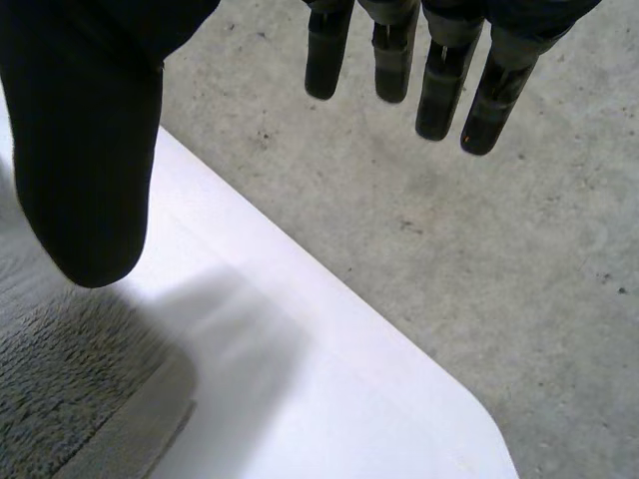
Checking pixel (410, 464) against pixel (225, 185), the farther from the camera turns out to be pixel (225, 185).
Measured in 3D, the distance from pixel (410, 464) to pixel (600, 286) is 327 mm.
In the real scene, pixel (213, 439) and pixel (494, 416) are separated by 439 mm, point to point.
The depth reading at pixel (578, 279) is 452 mm.
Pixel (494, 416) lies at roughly 498 mm from the camera.
